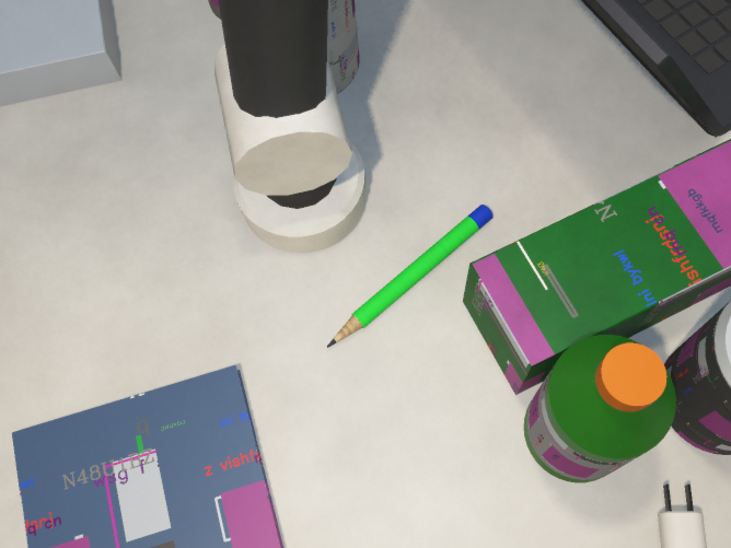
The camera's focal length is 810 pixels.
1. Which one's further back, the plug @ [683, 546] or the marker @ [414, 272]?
the marker
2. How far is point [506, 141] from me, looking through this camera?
roughly 57.9 cm
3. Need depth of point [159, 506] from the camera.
roughly 48.5 cm
